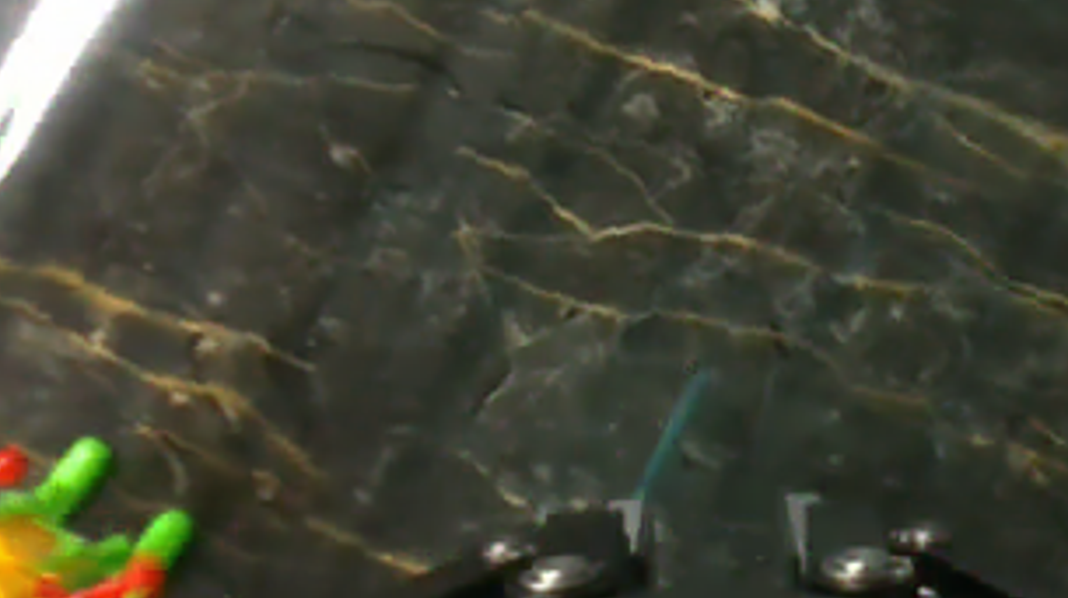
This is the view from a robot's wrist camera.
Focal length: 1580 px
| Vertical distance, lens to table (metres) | 0.368 |
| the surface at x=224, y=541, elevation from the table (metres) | 0.000 |
